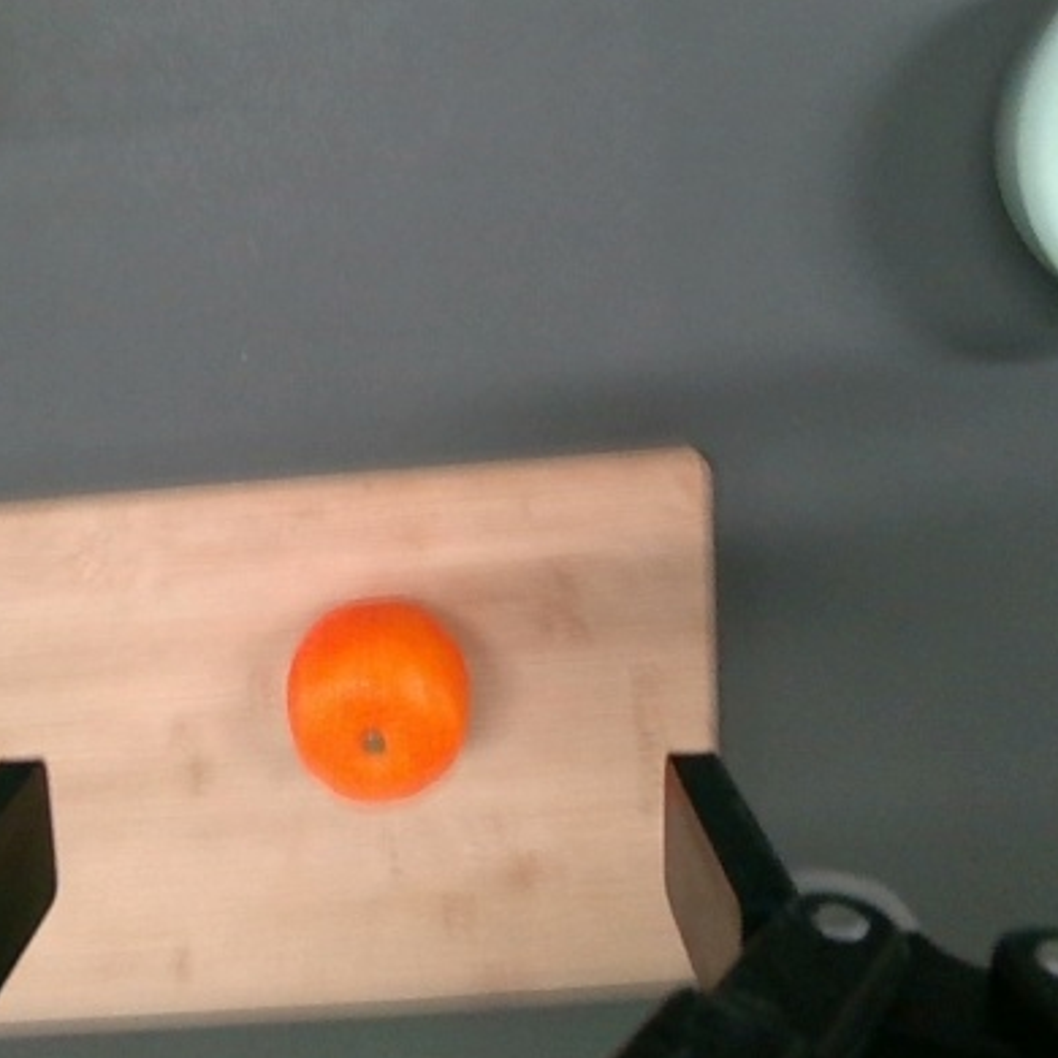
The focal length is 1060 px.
1. Suppose someone pokes the wooden cutting board at (109, 638) so it slides right in the picture; does it go toward the centre or away from the centre of the frame?
toward the centre
2. If this image were split down the middle into two tiles, which tile would hold the part of the wooden cutting board at (109, 638), left or right?
left
